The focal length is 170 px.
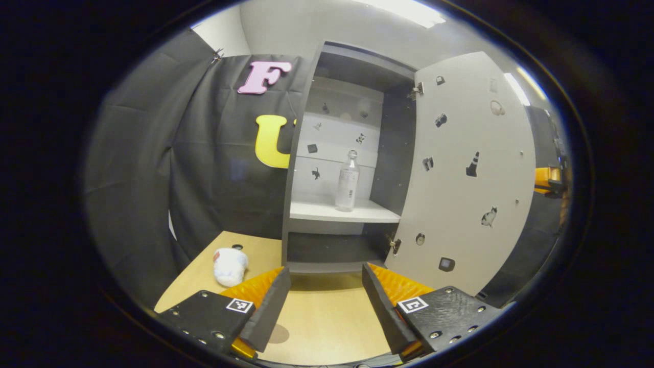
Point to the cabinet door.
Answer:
(467, 174)

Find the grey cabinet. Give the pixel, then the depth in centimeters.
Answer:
[301,153], 65.8 centimeters

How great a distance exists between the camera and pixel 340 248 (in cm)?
60.2

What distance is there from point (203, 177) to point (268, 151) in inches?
16.11

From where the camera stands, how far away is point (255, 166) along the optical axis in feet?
2.553

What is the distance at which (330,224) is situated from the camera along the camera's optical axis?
72.0 cm

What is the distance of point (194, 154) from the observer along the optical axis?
0.665 meters

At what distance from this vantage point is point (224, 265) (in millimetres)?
408

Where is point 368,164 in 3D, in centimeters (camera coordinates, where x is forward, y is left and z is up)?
(72.2, -19.3, 11.7)

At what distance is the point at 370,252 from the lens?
588 mm

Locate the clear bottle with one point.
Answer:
(347, 180)

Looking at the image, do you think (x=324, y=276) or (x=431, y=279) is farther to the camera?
(x=324, y=276)

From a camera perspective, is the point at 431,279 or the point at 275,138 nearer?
the point at 431,279

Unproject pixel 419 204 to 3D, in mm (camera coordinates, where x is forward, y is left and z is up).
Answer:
(410, -266, -56)

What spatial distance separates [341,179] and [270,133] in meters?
0.519

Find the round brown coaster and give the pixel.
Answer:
(278, 334)

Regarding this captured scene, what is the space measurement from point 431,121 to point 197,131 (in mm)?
1073

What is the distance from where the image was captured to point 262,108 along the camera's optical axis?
2.463ft

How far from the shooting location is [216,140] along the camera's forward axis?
701 mm

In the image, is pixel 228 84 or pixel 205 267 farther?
pixel 228 84

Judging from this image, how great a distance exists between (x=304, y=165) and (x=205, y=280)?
26.62 inches
